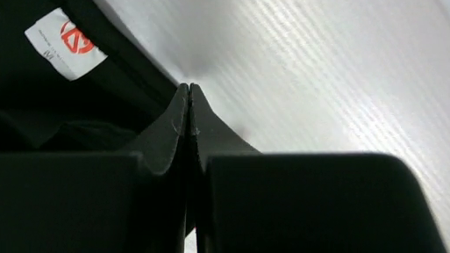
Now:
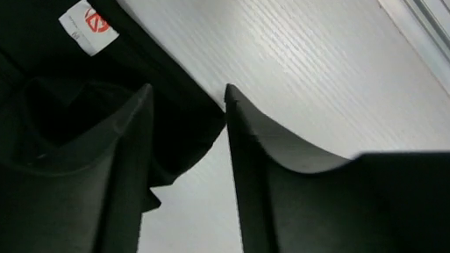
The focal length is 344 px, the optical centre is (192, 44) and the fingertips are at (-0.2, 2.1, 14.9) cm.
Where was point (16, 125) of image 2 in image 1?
out of view
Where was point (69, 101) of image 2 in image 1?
[41, 142]
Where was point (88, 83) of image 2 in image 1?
[65, 124]
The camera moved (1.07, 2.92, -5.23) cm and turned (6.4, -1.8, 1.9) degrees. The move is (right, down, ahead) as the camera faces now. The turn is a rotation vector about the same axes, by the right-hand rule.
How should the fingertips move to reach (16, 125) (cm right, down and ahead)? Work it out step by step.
In image 1: out of view, so can't triangulate
Depth by eye ~ 21.5 cm
Right of the camera = (x - centre x) * depth / focal length = (16 - 192) * 21.5 / 344 = -11.0 cm
Down from the camera = (y - centre y) * depth / focal length = (125 - 44) * 21.5 / 344 = 5.1 cm
Offset = (right, down, depth) - fingertips = (-11.0, 5.1, 21.5) - (-0.2, 2.1, 14.9) = (-10.8, 3.0, 6.6) cm
Is that point where the fingertips would close? no
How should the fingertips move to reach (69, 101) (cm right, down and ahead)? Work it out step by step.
In image 1: (41, 142)
Lens distortion: small
Corrected for the turn = (41, 142) rotated by (-6.4, 1.8, -1.9) degrees = (52, 188)
Parallax in y = 188 - 101 = 87 px
Pixels from centre = 188 - 44 = 144 px
Depth = (focal length * move down - pixels from centre * move ahead) / parallax = (344 * 2.92 - 144 * (-5.23)) / 87 = (1004.48 - (-753.12)) / 87 = 1757.6 / 87 = 20.2 cm
Right of the camera = (x - centre x) * depth / focal length = (69 - 192) * 20.2 / 344 = -7.2 cm
Down from the camera = (y - centre y) * depth / focal length = (101 - 44) * 20.2 / 344 = 3.3 cm
Offset = (right, down, depth) - fingertips = (-7.2, 3.3, 20.2) - (-0.2, 2.1, 14.9) = (-7.0, 1.2, 5.3) cm
Is that point where the fingertips would close? no
